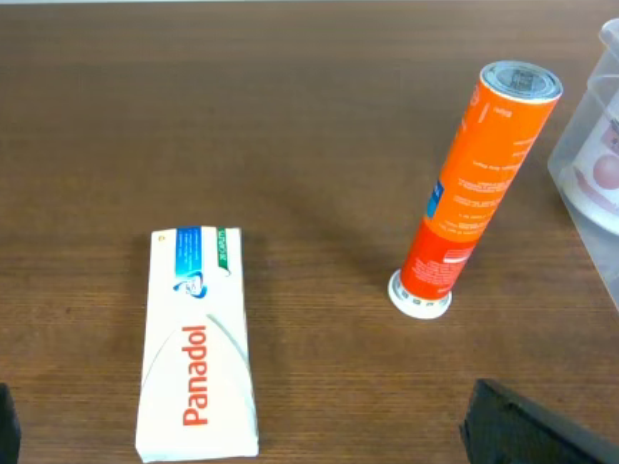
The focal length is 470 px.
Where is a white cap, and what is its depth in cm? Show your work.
Location: (423, 309)
Endpoints: (388, 285), (444, 311)
Size in the image = sqrt((444 - 388)^2 + (311 - 285)^2) = 62 px
Physical size ≈ 3.3 cm
Depth = focal length * physical size / size in the image = 470 * 3.3 / 62 = 25.0 cm
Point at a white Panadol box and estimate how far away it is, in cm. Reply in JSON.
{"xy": [197, 413], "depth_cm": 19.8}
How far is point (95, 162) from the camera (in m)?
0.355
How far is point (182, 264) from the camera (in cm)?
25.0
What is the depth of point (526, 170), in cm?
34.4
